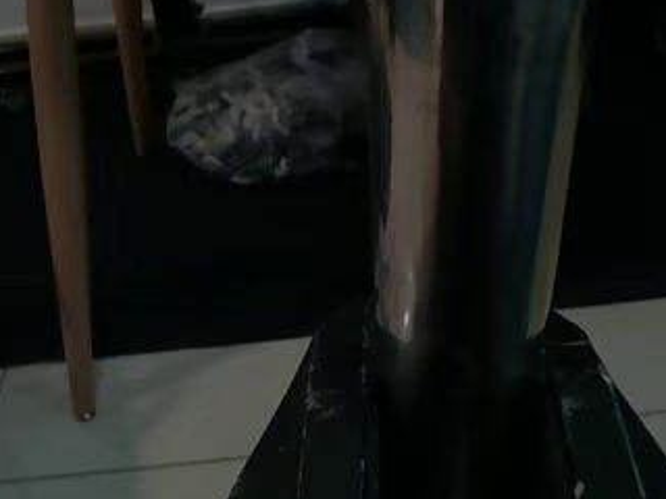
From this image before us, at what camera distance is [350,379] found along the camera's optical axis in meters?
0.084

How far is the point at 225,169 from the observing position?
134.5cm

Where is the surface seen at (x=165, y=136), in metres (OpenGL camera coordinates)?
(-0.289, 0.198, -1.479)

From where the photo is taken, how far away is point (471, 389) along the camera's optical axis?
0.076 metres

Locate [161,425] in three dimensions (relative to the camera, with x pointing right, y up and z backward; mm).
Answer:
(-198, -204, -1001)

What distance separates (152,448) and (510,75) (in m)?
0.968

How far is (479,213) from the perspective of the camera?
2.69 inches

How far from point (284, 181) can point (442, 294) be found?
4.164 feet

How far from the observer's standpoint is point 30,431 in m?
1.020

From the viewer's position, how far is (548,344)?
0.089 metres

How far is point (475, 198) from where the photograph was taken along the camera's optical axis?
6.8 centimetres

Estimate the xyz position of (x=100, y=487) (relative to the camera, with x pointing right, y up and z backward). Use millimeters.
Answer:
(-252, -260, -944)

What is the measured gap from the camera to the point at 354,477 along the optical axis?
7.1 centimetres

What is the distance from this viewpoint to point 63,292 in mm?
936

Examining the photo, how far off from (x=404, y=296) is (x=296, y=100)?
127.3 cm

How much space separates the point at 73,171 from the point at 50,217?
5.6 cm

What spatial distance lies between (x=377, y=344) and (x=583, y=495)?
0.076 ft
